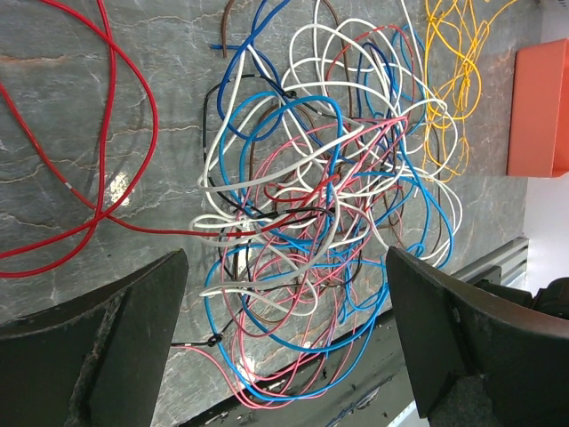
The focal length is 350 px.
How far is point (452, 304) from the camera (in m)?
0.09
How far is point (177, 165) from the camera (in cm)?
17.3
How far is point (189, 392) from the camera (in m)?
0.19
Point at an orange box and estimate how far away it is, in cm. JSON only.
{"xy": [538, 153], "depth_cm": 51.7}
